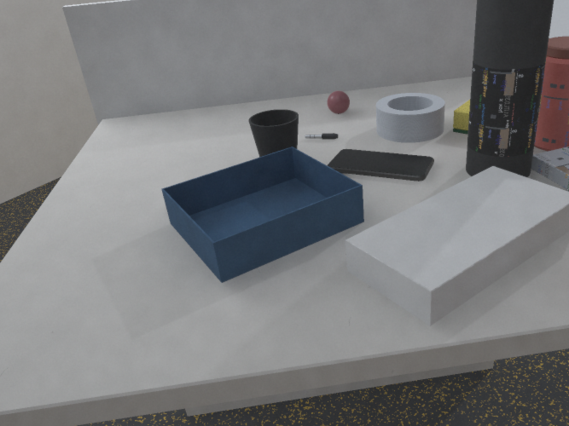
The cup near column 275, row 134 is how far from the camera, in centimetres?

74.9

The phone near column 382, row 164 is how far from the camera, in centimetres?

76.1

The ball near column 338, row 102 is how far from the camera, in centimetres?

97.0

The spot at column 536, row 215 is how far from the camera, in centimetres?

53.4

The spot at column 397, row 363 is how far from the camera, in centimetres?

45.4

